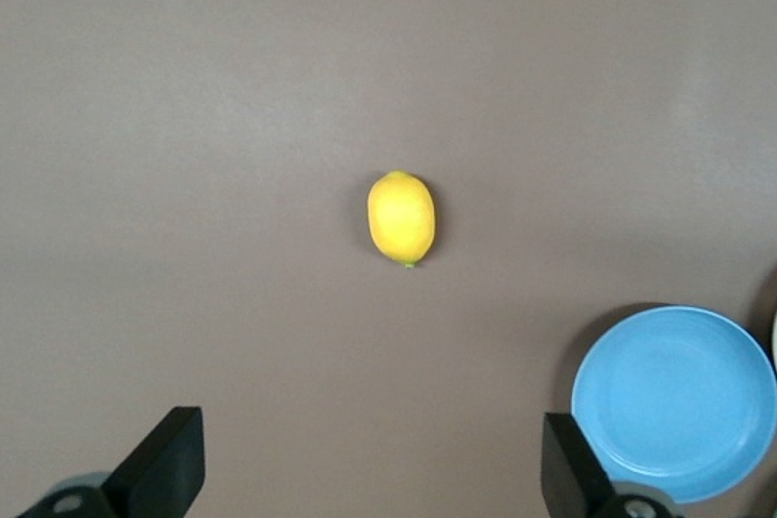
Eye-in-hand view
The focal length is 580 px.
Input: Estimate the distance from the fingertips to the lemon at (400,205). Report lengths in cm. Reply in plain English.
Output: The distance separating the lemon at (400,205) from the fingertips is 37.0 centimeters.
